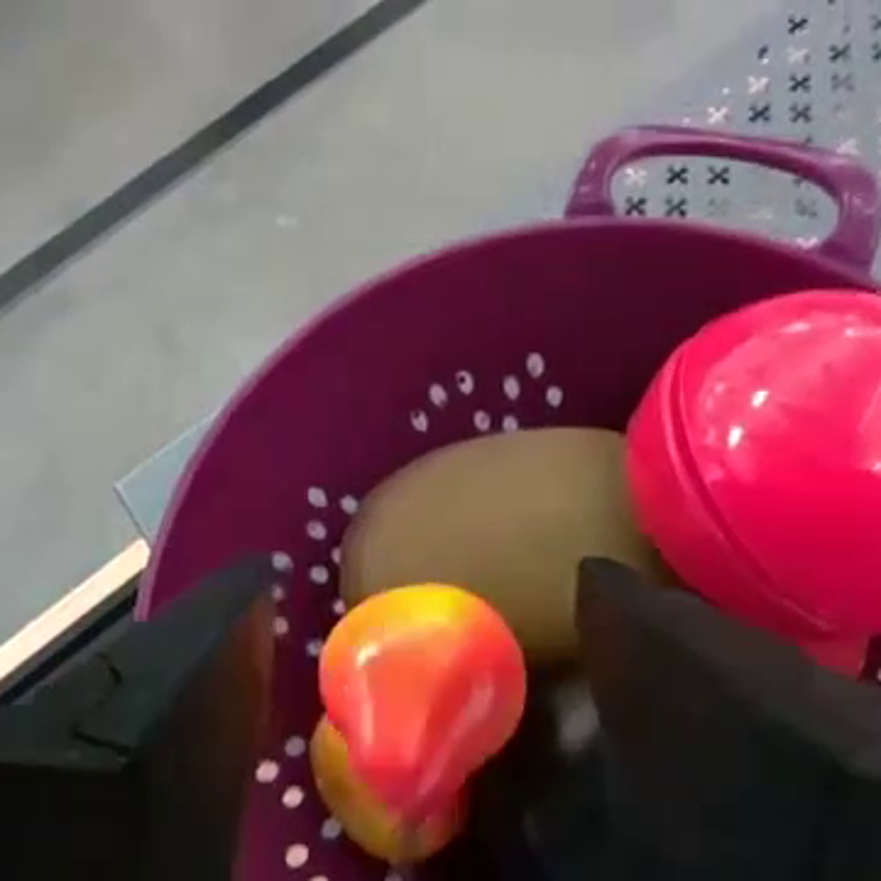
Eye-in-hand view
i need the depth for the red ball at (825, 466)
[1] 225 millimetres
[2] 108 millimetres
[2] 108 millimetres

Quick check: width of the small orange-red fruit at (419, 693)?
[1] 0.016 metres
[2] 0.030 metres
[2] 0.030 metres

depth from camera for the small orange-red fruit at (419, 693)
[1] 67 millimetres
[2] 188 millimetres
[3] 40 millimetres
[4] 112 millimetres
[4] 112 millimetres

